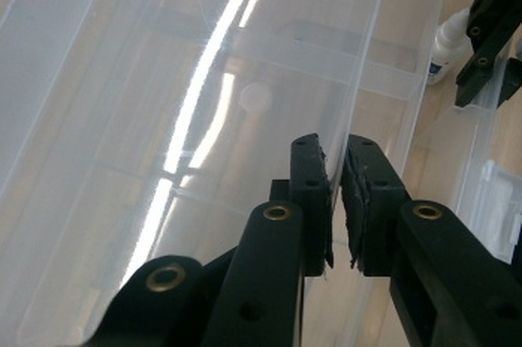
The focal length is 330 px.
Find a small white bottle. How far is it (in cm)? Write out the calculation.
Position in the image: (449, 41)
Endpoints: (435, 43), (462, 50)
Size in the image = sqrt((462 - 435)^2 + (50 - 43)^2) = 28 px
Actual size: about 2.1 cm
Depth = focal length * actual size / size in the image = 330 * 2.1 / 28 = 24.8 cm
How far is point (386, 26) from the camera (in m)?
0.32
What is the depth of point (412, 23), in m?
0.31
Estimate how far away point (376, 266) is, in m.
0.09
